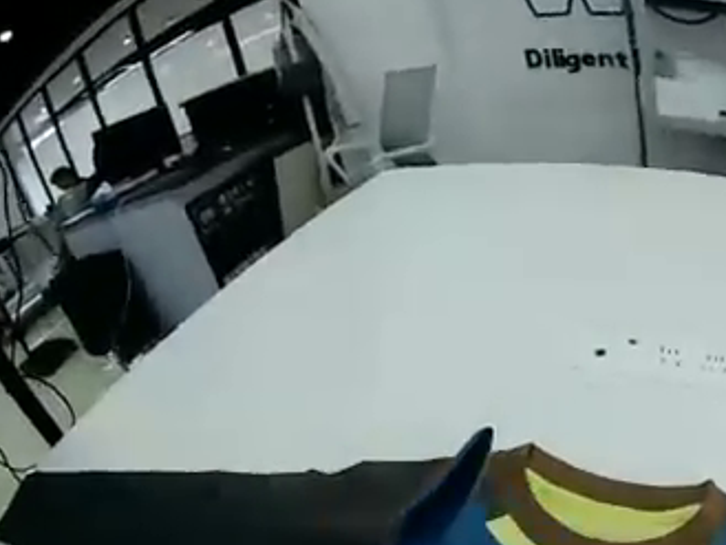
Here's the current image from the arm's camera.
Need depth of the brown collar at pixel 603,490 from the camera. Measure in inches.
~8.6 in.
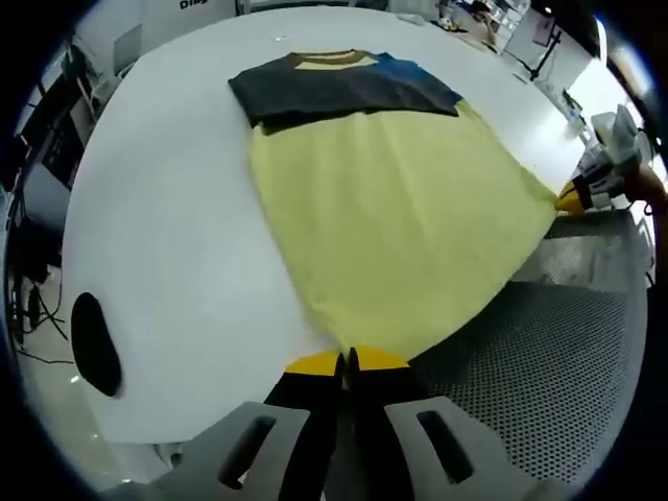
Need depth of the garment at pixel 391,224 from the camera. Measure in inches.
~6.9 in.
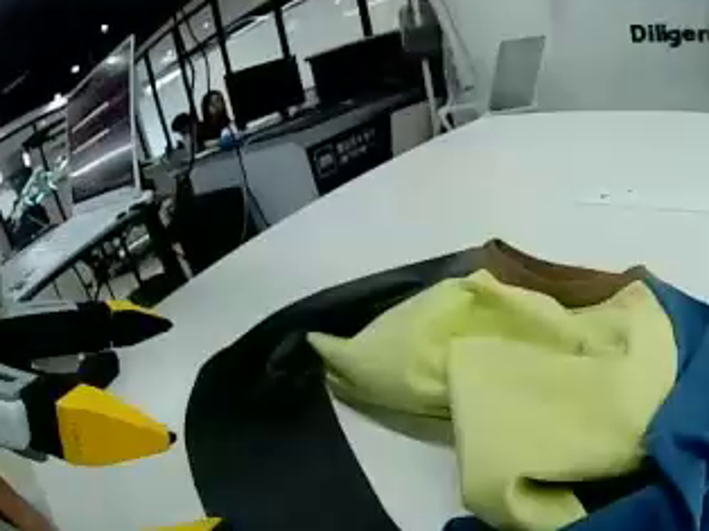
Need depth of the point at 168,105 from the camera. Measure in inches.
~216.0 in.
